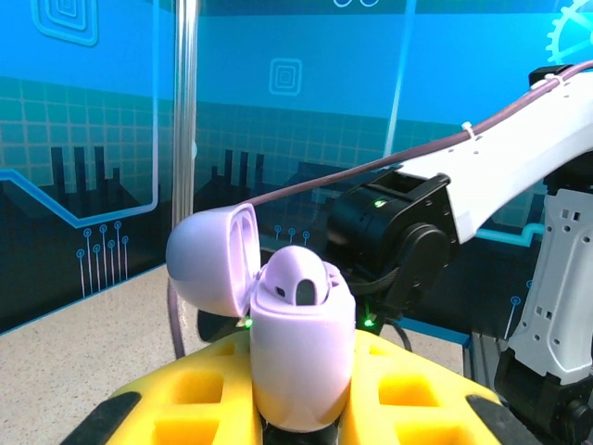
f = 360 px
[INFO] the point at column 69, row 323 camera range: 63.0 cm
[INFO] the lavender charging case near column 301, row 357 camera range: 6.1 cm
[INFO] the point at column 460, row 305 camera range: 73.6 cm
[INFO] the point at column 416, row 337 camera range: 69.2 cm
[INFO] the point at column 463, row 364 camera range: 63.2 cm
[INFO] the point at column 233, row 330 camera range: 19.2 cm
